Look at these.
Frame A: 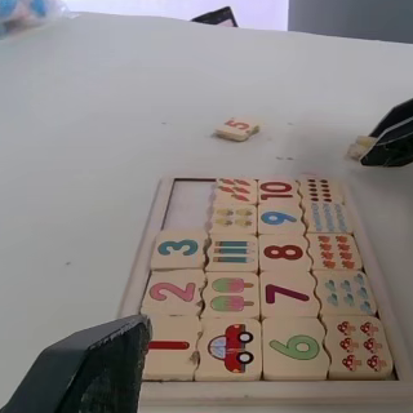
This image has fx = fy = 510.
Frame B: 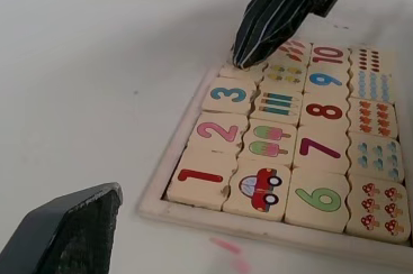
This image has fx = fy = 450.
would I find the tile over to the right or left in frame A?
Right.
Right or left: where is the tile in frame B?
Right.
